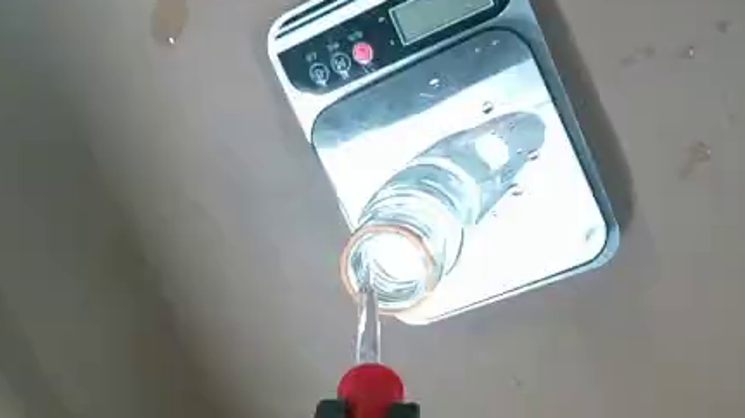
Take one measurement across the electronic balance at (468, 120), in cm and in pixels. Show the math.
Real size ≈ 14.1 cm
Edge pixels: (329, 179), (561, 82)
Apparent size = √((561 − 329)² + (179 − 82)²) = 251 px
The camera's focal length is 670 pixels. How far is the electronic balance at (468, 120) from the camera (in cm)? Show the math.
Distance from the camera = focal length × real size ÷ apparent size = 670 × 14.1 ÷ 251 = 37.6 cm
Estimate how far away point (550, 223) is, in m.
0.377
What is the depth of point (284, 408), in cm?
48.5
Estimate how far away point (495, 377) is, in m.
0.445
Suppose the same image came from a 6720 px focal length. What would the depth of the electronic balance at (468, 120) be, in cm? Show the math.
Distance from the camera = focal length × real size ÷ apparent size = 6720 × 14.1 ÷ 251 = 377.5 cm
